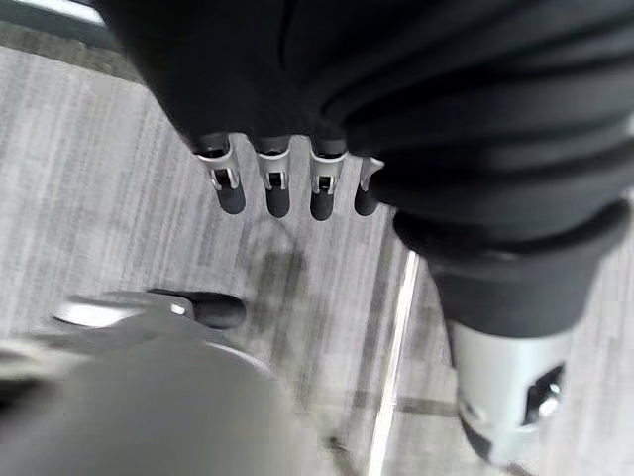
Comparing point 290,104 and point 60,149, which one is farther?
point 60,149

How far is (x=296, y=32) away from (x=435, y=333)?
2.311 feet

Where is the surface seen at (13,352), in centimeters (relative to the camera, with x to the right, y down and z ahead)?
(-16.6, 5.1, 16.4)

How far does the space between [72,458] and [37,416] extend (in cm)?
2.7

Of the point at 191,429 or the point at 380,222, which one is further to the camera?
the point at 380,222

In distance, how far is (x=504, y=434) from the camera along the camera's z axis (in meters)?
0.143

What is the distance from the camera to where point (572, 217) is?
0.230ft

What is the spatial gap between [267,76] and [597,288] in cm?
101.5

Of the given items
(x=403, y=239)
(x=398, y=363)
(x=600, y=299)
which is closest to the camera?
(x=403, y=239)

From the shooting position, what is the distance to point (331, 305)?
2.093ft

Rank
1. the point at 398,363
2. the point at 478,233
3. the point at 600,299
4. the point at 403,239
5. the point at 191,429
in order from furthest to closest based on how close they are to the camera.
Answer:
the point at 600,299
the point at 398,363
the point at 191,429
the point at 403,239
the point at 478,233

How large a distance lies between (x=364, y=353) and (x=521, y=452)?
51.4cm

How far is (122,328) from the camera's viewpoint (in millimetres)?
236

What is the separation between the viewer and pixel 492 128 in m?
0.061

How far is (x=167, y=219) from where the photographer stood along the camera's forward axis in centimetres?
57.0

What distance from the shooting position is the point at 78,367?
160 mm

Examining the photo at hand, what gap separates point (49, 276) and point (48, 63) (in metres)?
0.364

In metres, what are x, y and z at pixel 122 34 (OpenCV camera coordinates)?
(-0.053, -0.059, 0.082)

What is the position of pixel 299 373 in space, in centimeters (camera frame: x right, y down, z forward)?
(-4.9, 23.7, 62.7)

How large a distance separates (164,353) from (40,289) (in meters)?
0.504

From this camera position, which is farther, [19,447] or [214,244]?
[214,244]

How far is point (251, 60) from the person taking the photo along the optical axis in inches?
3.54

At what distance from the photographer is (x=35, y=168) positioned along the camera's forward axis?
1.724ft
